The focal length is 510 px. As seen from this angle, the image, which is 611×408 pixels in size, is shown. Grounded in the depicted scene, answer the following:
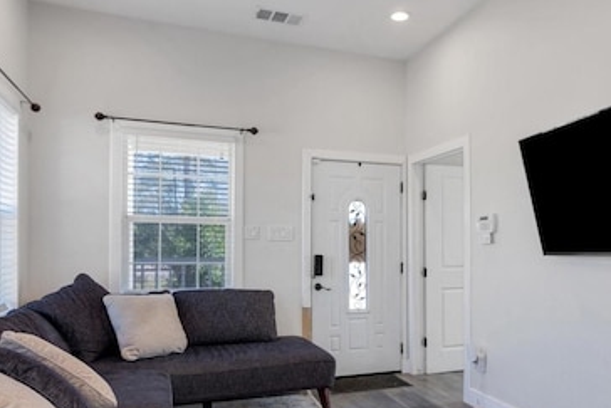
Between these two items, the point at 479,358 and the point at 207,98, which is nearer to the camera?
the point at 479,358

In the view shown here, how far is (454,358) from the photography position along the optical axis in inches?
187

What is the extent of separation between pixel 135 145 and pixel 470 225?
2749 mm

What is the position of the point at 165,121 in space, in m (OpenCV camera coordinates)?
(-1.11, -0.65, 4.42)

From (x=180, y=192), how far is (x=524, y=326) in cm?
291

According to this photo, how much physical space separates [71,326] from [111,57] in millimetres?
2216

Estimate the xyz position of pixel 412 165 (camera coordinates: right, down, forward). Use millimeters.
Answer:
(1023, -357, 4809)

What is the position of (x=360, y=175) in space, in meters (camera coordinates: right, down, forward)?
(0.53, -0.26, 4.84)

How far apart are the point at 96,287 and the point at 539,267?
304cm

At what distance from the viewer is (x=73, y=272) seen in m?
4.15

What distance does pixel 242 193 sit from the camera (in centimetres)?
451

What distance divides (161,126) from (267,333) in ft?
6.16

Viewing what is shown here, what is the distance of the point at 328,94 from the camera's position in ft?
15.8

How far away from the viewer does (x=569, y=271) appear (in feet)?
9.13

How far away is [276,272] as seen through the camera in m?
4.54

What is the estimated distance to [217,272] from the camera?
14.5ft

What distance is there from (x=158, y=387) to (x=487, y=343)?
7.37 feet

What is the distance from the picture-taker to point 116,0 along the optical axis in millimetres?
4168

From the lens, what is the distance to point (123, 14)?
4400mm

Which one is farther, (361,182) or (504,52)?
(361,182)

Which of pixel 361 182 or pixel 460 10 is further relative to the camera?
pixel 361 182
